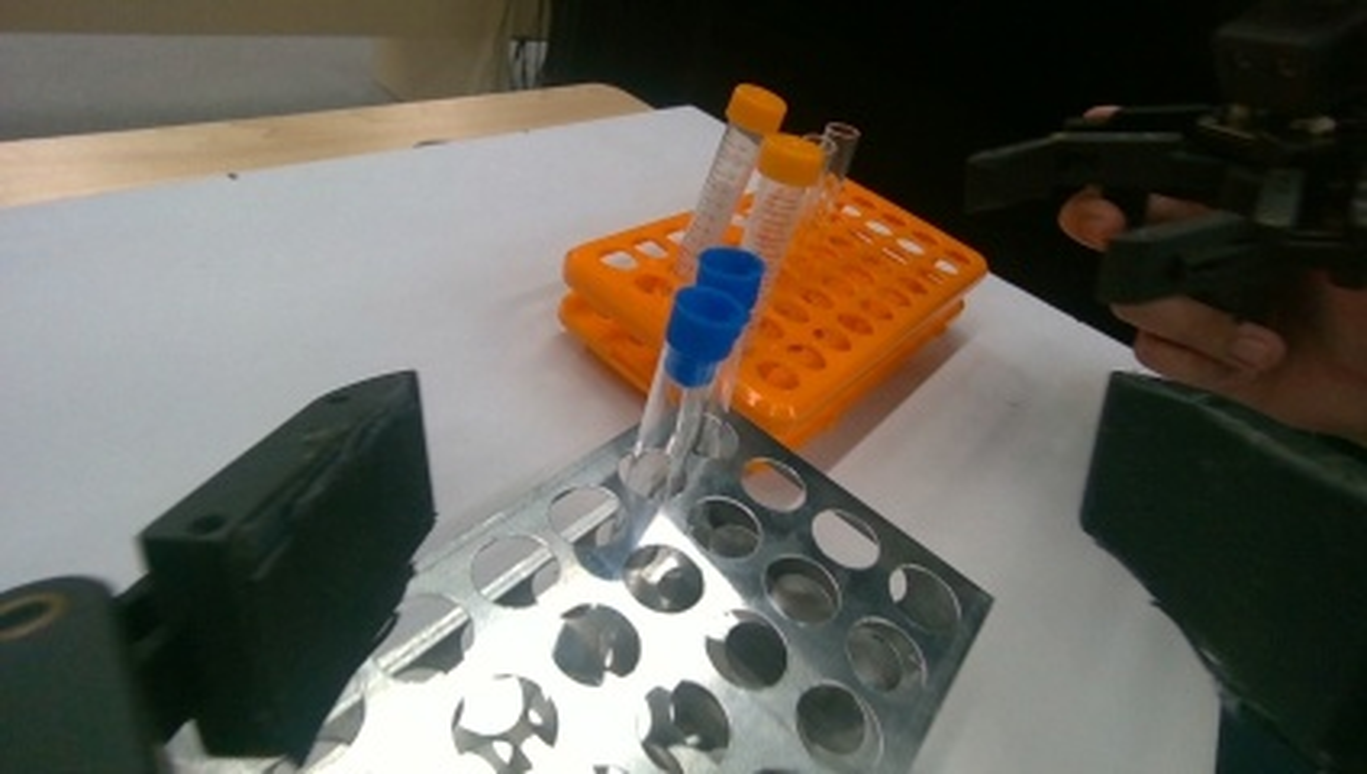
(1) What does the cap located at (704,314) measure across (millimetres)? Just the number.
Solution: 13
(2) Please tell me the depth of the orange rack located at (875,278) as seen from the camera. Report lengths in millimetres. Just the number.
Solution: 358
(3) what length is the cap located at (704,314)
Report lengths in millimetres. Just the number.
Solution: 22
